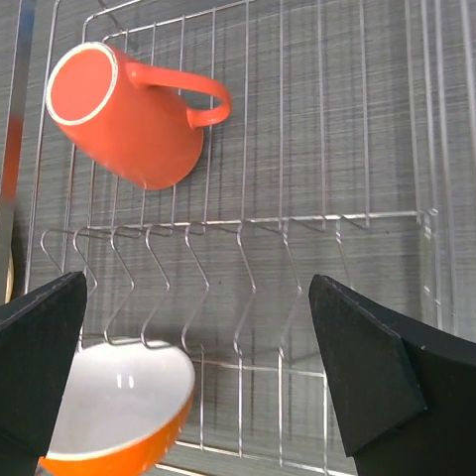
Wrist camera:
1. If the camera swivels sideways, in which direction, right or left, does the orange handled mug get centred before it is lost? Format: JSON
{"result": "left"}
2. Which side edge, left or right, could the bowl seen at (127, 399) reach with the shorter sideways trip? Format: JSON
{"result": "left"}
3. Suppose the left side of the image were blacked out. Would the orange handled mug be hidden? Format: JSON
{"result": "yes"}
